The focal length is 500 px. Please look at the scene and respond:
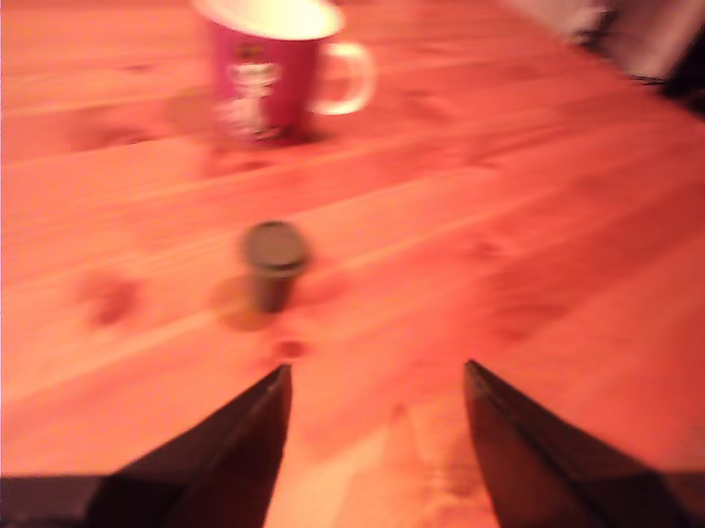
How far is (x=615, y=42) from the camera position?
4.717ft

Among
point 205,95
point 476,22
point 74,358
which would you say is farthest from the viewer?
point 476,22

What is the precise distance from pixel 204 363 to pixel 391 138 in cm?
24.6

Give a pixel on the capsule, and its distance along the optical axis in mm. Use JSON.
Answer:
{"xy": [272, 264], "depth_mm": 222}

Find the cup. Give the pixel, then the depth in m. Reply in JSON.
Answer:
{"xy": [270, 73], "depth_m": 0.304}

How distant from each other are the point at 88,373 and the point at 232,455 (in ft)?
0.511

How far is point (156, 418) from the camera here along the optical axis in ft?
0.679

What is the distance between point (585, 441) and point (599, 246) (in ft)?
1.028

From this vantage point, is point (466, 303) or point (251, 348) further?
point (466, 303)

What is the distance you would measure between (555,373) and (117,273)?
0.775ft

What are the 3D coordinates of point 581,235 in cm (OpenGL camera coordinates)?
(16.6, 2.4, -36.7)

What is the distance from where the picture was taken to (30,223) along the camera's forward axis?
258mm

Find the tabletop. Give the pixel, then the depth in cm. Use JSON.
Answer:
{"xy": [573, 252], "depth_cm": 35.1}

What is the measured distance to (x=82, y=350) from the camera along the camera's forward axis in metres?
0.219

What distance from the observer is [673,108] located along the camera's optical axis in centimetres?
58.9

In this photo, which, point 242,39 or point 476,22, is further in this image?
point 476,22

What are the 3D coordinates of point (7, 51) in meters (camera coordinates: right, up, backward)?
(-0.249, 0.155, -0.353)

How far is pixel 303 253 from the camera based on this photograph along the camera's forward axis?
0.230m

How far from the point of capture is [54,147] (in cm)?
29.9

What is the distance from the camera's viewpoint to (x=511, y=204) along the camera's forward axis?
374 mm
